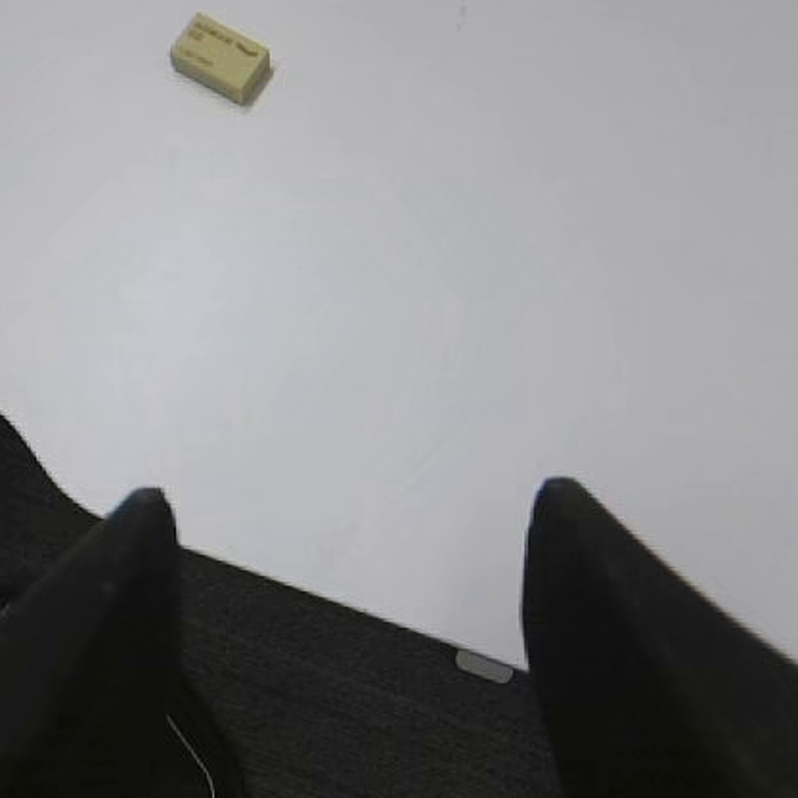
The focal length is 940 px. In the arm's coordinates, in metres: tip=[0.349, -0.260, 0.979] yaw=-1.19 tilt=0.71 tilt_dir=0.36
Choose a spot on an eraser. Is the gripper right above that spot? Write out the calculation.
Eraser: at (221, 58)
Where the gripper would land: (340, 600)
Error right in the image ~ -0.043 m
Error up in the image ~ 0.197 m
Image right, in the arm's axes = (cos(yaw), sin(yaw)) = (cos(-1.19), sin(-1.19)) = (0.372, -0.928)
Image up, in the arm's axes = (-sin(yaw), cos(yaw)) = (0.928, 0.372)
Move = error right * image right + error up * image up = -0.043 * (0.372, -0.928) + 0.197 * (0.928, 0.372) = (0.167, 0.113) m
Target = tip + move = (0.349, -0.260) + (0.167, 0.113) = (0.516, -0.147) m
Length of the move = sqrt(0.167**2 + 0.113**2) = 0.202 m
Lined up (within 0.02 m)? 0.202 >= 0.02, so no
